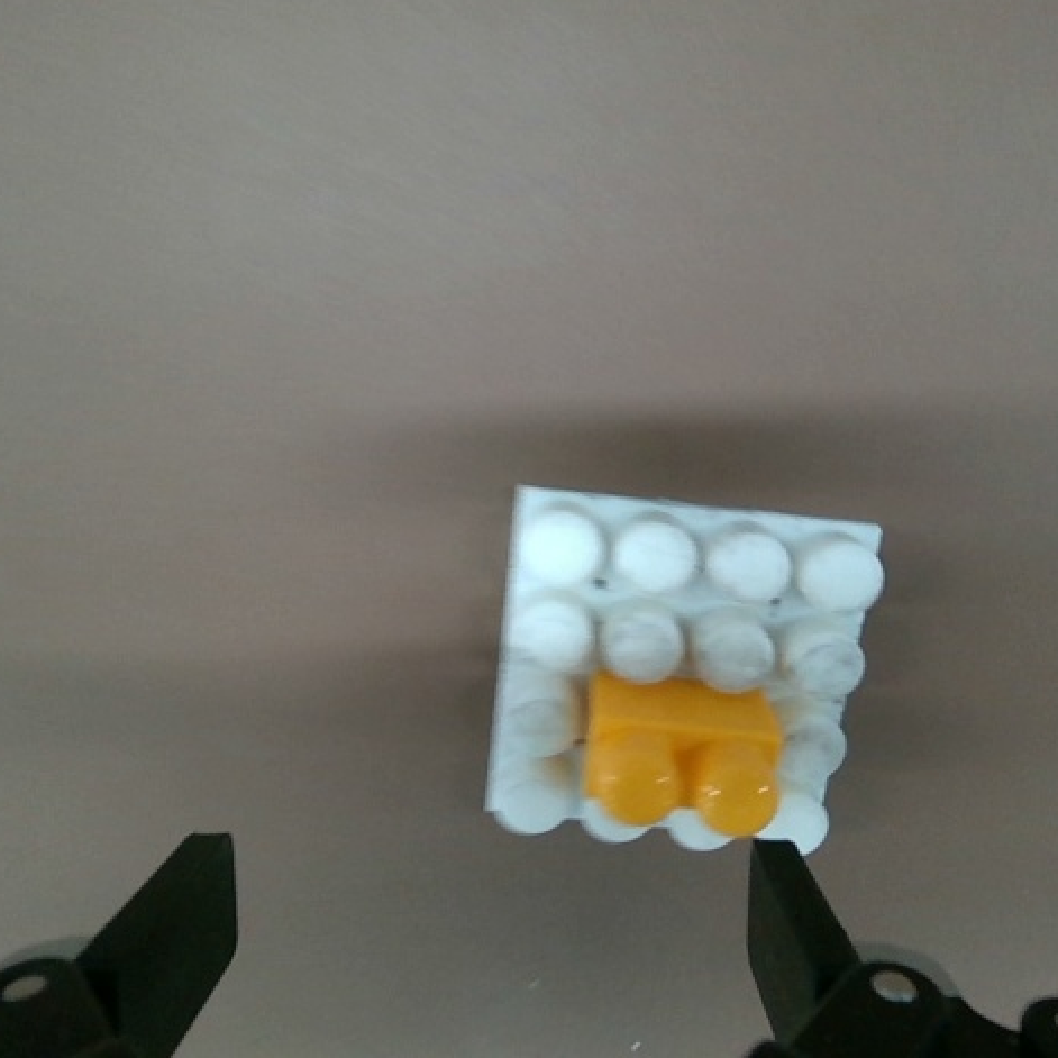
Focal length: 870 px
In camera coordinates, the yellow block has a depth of 28.6 centimetres.
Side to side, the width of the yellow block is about 6.2 centimetres.
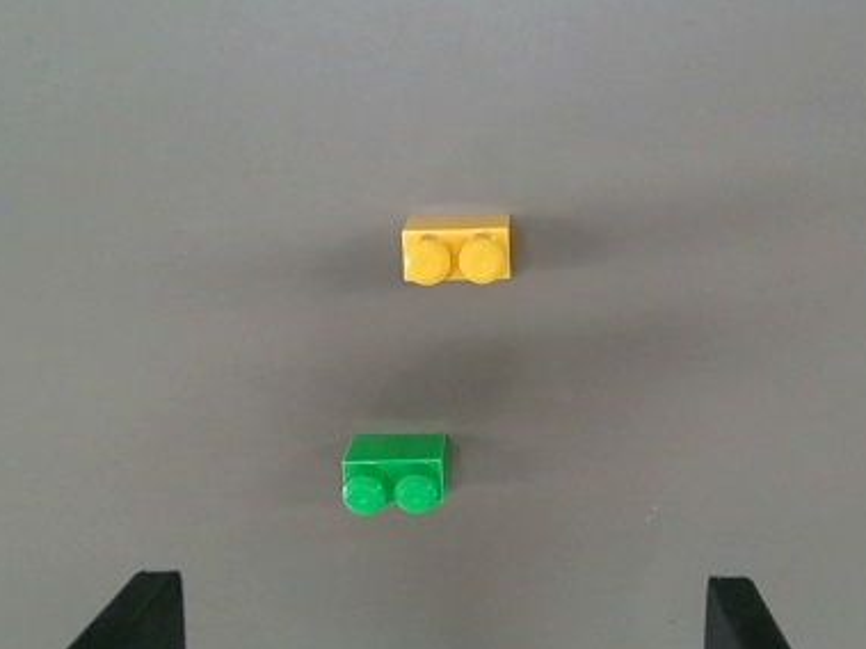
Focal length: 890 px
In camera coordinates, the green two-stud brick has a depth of 54.5 centimetres.
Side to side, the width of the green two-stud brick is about 6.5 centimetres.
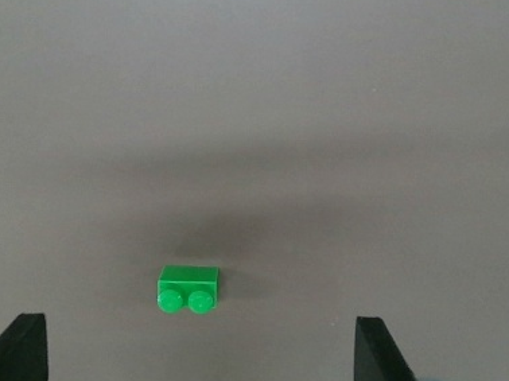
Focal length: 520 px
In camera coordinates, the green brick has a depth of 55.2 centimetres.
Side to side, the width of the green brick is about 6.4 centimetres.
